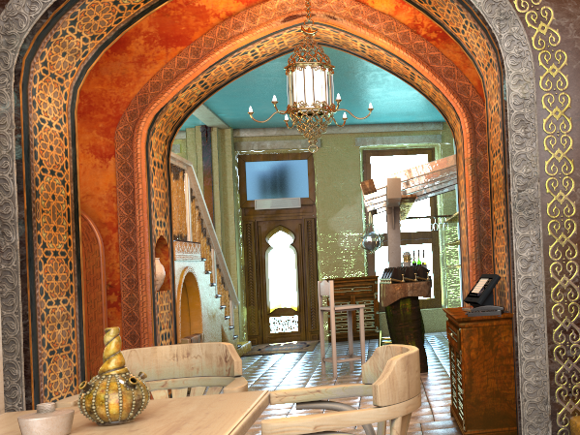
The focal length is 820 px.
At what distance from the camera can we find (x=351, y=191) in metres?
17.6

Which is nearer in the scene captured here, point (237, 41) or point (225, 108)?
point (237, 41)

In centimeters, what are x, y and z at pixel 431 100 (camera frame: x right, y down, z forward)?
(177, -153, 1071)

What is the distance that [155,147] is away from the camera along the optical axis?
34.4 ft

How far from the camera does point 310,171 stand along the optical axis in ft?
58.3

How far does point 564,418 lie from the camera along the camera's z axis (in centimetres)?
627

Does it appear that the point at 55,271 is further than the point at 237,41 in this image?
No

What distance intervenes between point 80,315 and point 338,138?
10.5 meters

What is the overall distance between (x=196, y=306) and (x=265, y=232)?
5.71 metres

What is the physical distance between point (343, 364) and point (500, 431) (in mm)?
6524

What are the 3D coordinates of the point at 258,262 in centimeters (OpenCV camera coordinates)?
(-59, 93, 1787)

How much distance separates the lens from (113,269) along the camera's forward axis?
1000 cm

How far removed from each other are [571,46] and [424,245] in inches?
440

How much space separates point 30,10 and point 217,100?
319 inches

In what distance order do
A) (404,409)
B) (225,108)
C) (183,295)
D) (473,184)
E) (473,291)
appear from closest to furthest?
(404,409), (473,291), (473,184), (183,295), (225,108)

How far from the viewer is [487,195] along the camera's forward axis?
9581mm

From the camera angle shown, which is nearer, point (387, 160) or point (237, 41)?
point (237, 41)

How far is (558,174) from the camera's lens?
21.0 ft

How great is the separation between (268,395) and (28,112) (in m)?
4.18

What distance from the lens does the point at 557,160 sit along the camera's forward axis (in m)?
6.41

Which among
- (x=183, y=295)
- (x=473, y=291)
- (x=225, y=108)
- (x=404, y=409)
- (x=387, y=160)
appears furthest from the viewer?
(x=387, y=160)

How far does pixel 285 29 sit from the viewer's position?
10094 mm

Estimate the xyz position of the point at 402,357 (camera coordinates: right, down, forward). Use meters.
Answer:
(0.40, 0.50, 2.96)
